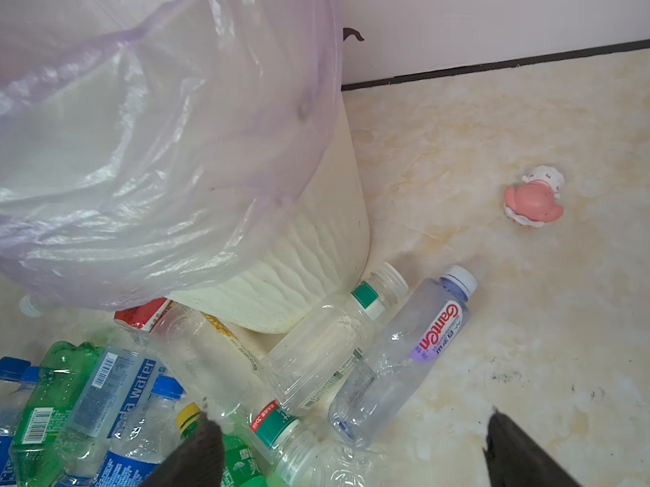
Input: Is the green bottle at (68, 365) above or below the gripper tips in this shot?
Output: Above
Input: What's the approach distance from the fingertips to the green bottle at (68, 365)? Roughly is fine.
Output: 21 centimetres
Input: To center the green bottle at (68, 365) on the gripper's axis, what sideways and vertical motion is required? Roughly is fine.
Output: Left by 33 centimetres, down by 18 centimetres
